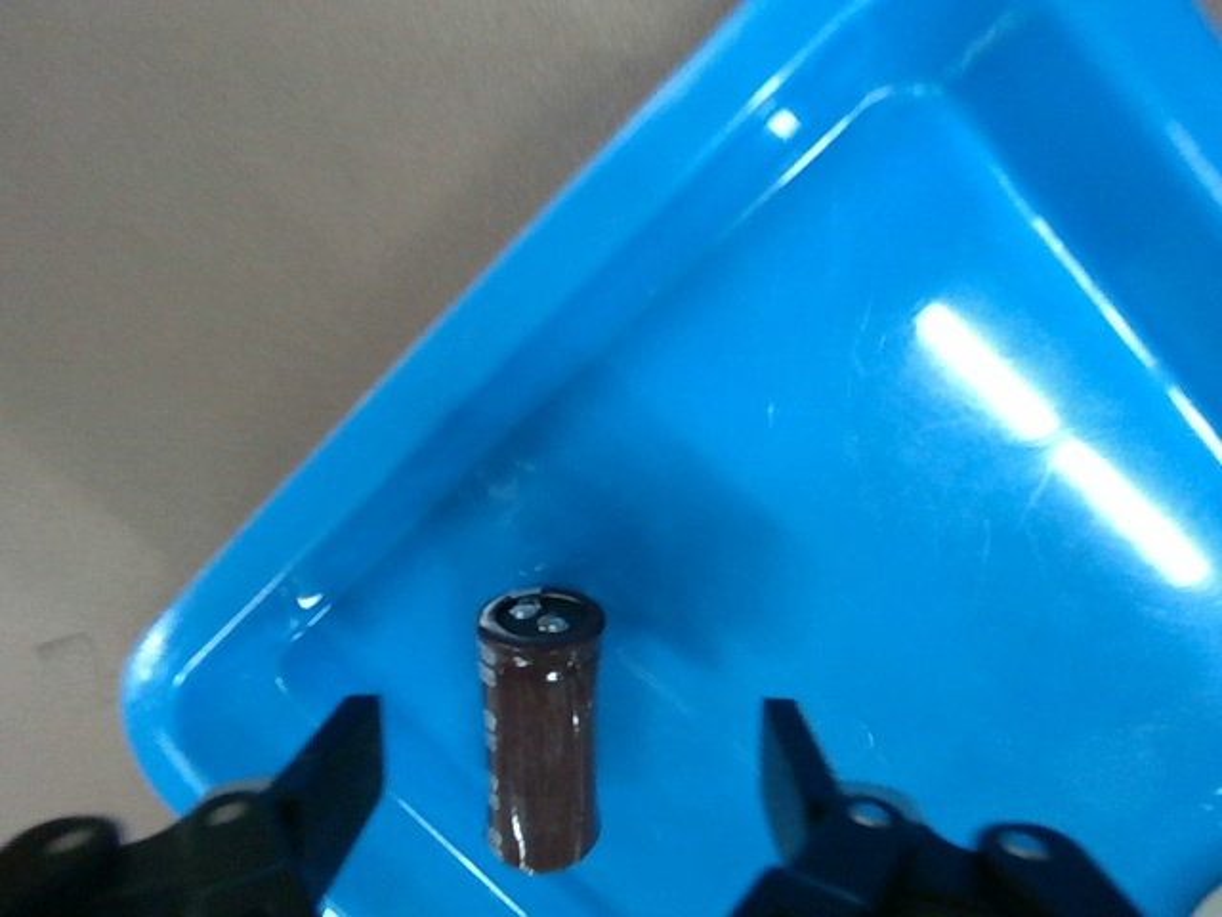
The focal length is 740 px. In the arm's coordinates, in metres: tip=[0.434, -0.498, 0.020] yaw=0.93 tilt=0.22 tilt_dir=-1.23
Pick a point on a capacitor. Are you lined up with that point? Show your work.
Capacitor: at (539, 730)
Going straight down, the gripper lands at: (570, 746)
Gap right in the picture ≈ -0.007 m
Gap up in the picture ≈ 0.004 m
Picture right, in the arm's axes = (cos(yaw), sin(yaw)) = (cos(0.93), sin(0.93)) = (0.598, 0.802)
Picture up, in the arm's axes = (-sin(yaw), cos(yaw)) = (-0.802, 0.598)
Move = gap right · picture right + gap up · picture up = -0.007 · (0.598, 0.802) + 0.004 · (-0.802, 0.598) = (-0.007, -0.003) m
New position = tip + move = (0.434, -0.498) + (-0.007, -0.003) = (0.427, -0.501) m
Length of the move = √((-0.007)² + (-0.003)²) = 0.008 m
Lined up (within 0.02 m)? 0.008 < 0.02, so yes
